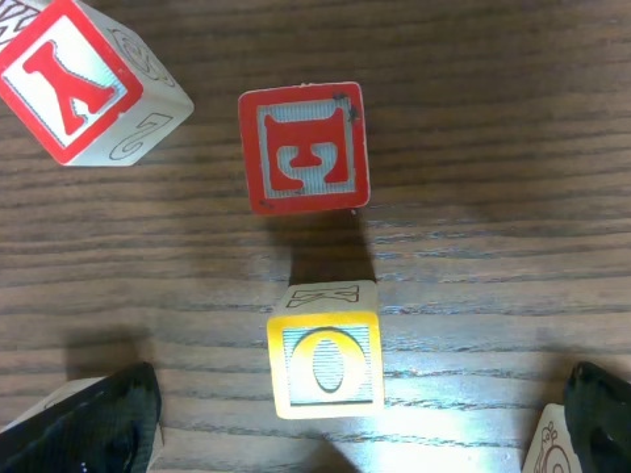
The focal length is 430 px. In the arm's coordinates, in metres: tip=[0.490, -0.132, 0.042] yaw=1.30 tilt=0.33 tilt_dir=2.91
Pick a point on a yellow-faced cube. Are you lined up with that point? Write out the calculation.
Yellow-faced cube: pixel (325, 355)
Where the gripper would land: (353, 361)
Offset right in the picture ≈ -0.008 m
Offset up in the picture ≈ 0.002 m
Picture right, in the arm's axes = (cos(yaw), sin(yaw)) = (cos(1.30), sin(1.30)) = (0.267, 0.964)
Picture up, in the arm's axes = (-sin(yaw), cos(yaw)) = (-0.964, 0.267)
Move = offset right × picture right + offset up × picture up = -0.008 × (0.267, 0.964) + 0.002 × (-0.964, 0.267) = (-0.004, -0.007) m
New position = tip + move = (0.490, -0.132) + (-0.004, -0.007) = (0.486, -0.139) m
Distance to move = √((-0.004)² + (-0.007)²) = 0.008 m
Lined up (within 0.02 m)? 0.008 < 0.02, so yes
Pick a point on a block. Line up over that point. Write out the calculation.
Block: pixel (78, 76)
Where the gripper would land: (353, 361)
Offset right in the picture ≈ -0.067 m
Offset up in the picture ≈ 0.071 m
Picture right, in the arm's axes = (cos(yaw), sin(yaw)) = (cos(1.30), sin(1.30)) = (0.267, 0.964)
Picture up, in the arm's axes = (-sin(yaw), cos(yaw)) = (-0.964, 0.267)
Move = offset right × picture right + offset up × picture up = -0.067 × (0.267, 0.964) + 0.071 × (-0.964, 0.267) = (-0.086, -0.046) m
New position = tip + move = (0.490, -0.132) + (-0.086, -0.046) = (0.404, -0.178) m
Distance to move = √((-0.086)² + (-0.046)²) = 0.098 m
Already lined up (within 0.02 m)? 0.098 ≥ 0.02, so no
